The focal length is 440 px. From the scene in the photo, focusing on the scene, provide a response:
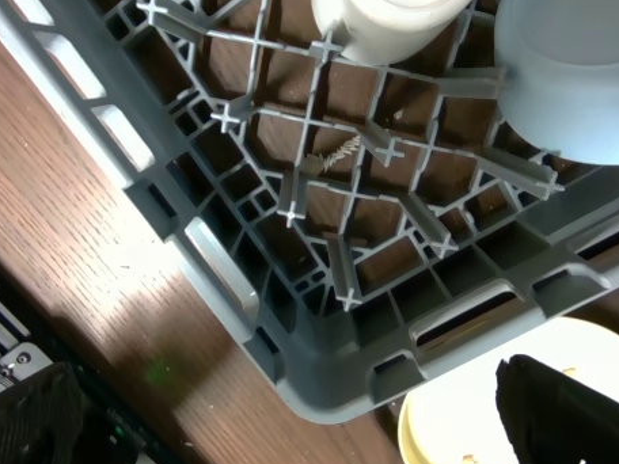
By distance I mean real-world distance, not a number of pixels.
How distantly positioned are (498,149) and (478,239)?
61mm

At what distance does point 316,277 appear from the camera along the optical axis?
304 millimetres

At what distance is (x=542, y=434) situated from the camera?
0.252 feet

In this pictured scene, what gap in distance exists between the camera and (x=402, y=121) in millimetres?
280

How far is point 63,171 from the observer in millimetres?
294

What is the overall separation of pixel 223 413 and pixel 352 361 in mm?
154

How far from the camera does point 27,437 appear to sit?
0.254 ft

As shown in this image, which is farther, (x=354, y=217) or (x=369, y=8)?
(x=354, y=217)

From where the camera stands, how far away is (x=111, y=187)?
0.298 metres

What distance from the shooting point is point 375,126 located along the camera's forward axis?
24.4 centimetres

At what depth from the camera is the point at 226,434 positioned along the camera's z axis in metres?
0.366

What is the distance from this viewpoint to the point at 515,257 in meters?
0.264

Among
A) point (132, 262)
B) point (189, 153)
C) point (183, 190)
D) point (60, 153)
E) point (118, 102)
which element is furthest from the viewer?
point (132, 262)

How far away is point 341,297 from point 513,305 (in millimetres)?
89

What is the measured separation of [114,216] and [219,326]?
0.367ft

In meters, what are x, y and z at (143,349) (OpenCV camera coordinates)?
(-0.131, 0.093, 0.339)

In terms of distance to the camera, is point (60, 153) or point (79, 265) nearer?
point (60, 153)

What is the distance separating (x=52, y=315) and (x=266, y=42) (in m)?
0.259

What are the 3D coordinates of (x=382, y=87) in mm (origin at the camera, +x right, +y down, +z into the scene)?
(42, -85, 262)

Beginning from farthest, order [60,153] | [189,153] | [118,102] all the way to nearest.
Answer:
[60,153] > [189,153] > [118,102]

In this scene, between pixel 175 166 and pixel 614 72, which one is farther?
pixel 175 166

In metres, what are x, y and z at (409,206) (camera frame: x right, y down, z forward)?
(0.058, -0.015, 0.265)

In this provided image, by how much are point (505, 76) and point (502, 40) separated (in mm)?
17
